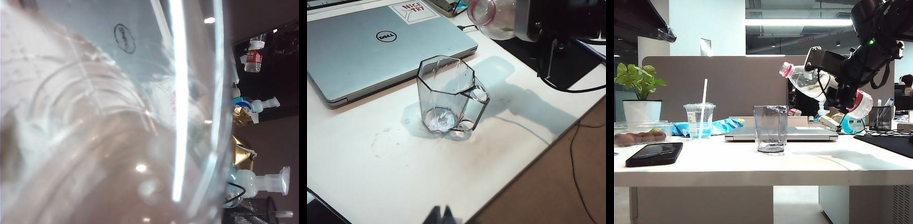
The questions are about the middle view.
Relative to where the hand is now, is the closed Dell laptop seen at (373, 50) left or right? Left.
If the hand keeps moving straight where it points, how far until the fingertips are level with the closed Dell laptop seen at (373, 50) in centimetres? A rough figure will do. 39 cm.
